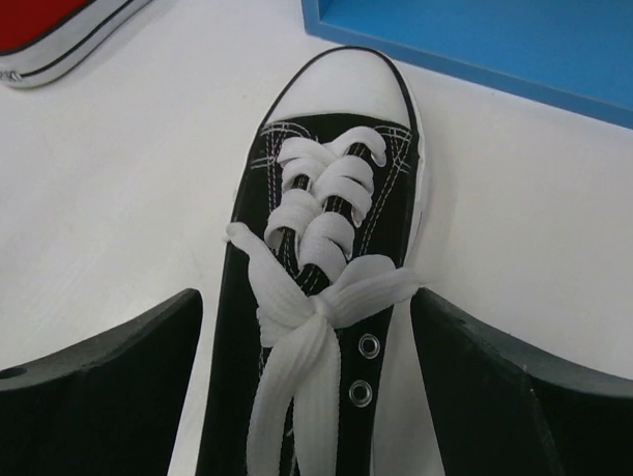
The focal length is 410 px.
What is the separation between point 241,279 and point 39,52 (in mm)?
224

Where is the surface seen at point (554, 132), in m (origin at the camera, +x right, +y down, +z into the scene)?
(0.129, -0.057, 0.219)

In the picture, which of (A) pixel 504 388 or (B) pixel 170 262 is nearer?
(A) pixel 504 388

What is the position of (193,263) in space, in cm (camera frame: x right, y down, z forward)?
(-6.2, 1.3, 20.4)

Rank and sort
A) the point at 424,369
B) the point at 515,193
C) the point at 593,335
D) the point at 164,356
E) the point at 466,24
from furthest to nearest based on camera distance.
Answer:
the point at 466,24 → the point at 515,193 → the point at 593,335 → the point at 424,369 → the point at 164,356

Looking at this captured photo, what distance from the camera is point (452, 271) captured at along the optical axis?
0.190 metres

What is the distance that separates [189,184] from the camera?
22.6cm

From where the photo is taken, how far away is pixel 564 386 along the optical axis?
0.068 m

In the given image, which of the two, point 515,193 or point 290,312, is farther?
point 515,193

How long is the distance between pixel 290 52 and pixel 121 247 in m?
0.161

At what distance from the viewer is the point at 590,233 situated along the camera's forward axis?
7.55 inches

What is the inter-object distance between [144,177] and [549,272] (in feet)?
0.710

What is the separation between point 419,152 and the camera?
0.180 metres

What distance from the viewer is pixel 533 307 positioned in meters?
0.179

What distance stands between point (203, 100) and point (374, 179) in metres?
0.150

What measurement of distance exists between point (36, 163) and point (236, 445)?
0.217m

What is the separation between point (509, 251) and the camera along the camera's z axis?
7.55 inches

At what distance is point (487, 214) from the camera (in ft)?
0.661

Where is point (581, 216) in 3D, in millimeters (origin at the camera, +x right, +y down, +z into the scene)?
(129, -11, 196)

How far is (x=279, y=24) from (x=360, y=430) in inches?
10.17

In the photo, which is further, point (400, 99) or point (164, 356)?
point (400, 99)

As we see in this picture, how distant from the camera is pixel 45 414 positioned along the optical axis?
62mm

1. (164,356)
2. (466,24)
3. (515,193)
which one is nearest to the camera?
(164,356)
